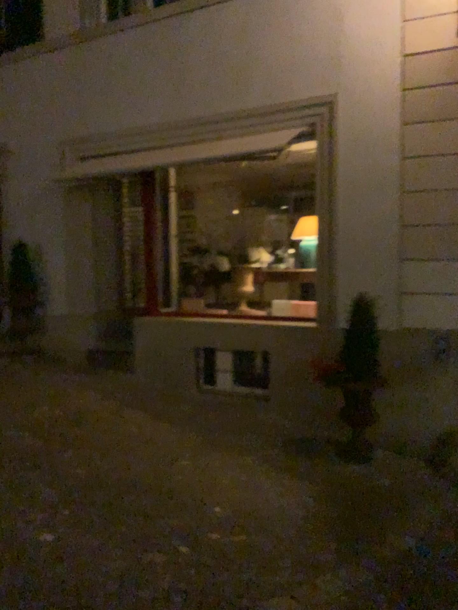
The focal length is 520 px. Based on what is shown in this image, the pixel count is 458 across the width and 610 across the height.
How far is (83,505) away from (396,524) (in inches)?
84.9

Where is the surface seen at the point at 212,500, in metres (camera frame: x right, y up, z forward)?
(-0.11, -1.42, 3.61)

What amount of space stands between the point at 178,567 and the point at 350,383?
2290 mm

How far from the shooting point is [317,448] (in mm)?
4754

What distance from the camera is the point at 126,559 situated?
2.90 m

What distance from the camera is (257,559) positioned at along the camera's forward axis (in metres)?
3.02

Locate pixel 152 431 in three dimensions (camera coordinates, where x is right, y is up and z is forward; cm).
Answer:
(-70, -123, 475)

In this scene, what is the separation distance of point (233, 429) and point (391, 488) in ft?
5.02

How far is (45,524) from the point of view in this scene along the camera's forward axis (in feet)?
10.4

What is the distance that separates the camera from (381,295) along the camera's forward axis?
4.77 metres

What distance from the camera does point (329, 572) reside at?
298 centimetres

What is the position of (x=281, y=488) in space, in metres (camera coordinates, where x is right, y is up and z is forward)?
(0.41, -1.45, 3.91)

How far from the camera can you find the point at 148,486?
372 cm

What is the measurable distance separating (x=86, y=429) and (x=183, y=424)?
3.01ft

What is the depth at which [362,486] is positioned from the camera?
4.15 metres

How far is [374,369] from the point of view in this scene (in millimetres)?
4566
